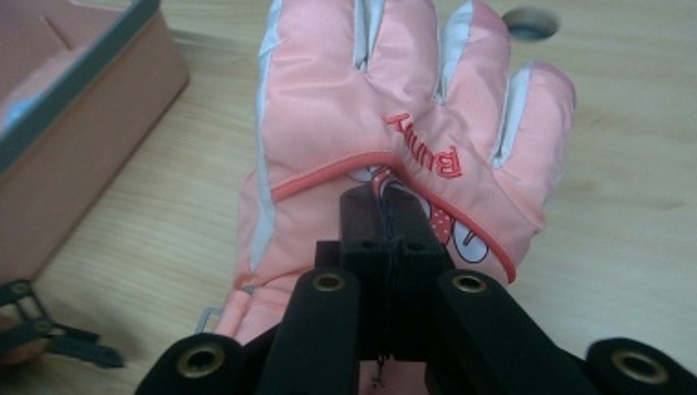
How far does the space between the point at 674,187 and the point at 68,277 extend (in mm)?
405

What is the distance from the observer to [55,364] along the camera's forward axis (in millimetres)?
236

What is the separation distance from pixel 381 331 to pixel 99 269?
0.855 feet

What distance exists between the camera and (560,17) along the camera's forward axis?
0.355 metres

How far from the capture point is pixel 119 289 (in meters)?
0.259

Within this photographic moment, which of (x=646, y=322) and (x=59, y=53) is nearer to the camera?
(x=646, y=322)

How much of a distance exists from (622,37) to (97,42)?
40.1 centimetres

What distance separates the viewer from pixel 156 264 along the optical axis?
267 mm

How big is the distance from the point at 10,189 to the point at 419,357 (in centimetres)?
27.0

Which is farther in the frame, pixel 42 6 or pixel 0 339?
pixel 42 6

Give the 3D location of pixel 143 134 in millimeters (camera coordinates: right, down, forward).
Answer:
(-172, -53, 327)

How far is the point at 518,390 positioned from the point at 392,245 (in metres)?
0.038

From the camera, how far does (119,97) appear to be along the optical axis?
0.959ft

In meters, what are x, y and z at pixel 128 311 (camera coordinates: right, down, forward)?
(-0.142, 0.074, 0.250)

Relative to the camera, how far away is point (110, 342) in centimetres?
24.1

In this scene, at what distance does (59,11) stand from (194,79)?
153 mm

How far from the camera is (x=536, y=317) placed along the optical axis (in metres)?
0.223

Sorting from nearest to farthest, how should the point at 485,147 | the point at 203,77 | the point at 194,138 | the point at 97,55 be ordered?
the point at 485,147, the point at 97,55, the point at 194,138, the point at 203,77

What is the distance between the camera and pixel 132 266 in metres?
0.268

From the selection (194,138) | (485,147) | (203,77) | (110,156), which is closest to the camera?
(485,147)

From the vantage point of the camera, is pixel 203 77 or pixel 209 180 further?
pixel 203 77

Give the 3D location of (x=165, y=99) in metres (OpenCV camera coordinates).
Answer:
(-0.159, -0.085, 0.341)

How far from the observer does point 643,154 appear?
0.271 metres
